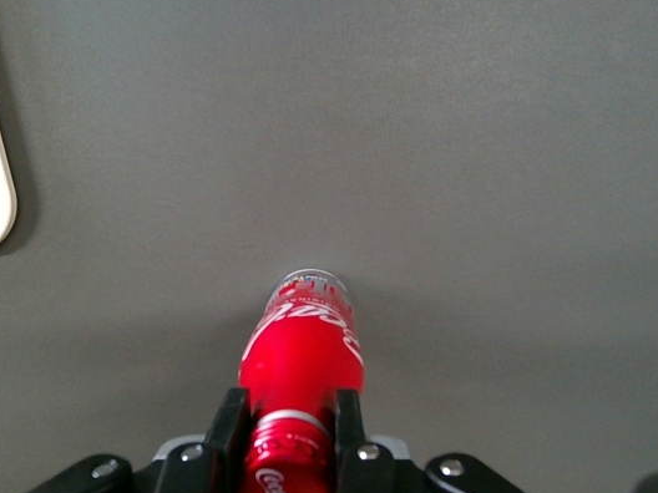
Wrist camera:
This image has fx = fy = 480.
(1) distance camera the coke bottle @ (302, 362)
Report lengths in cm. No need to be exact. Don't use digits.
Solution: Fifteen centimetres
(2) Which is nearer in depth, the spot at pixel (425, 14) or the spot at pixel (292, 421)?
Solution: The spot at pixel (292, 421)
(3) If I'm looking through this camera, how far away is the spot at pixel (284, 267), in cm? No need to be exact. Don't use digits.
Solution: Twenty-eight centimetres
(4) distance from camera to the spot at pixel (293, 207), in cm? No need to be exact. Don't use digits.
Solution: Twenty-eight centimetres
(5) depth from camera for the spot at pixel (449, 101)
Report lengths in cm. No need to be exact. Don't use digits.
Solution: Twenty-seven centimetres
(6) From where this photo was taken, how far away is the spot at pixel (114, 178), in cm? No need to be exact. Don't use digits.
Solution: Twenty-eight centimetres
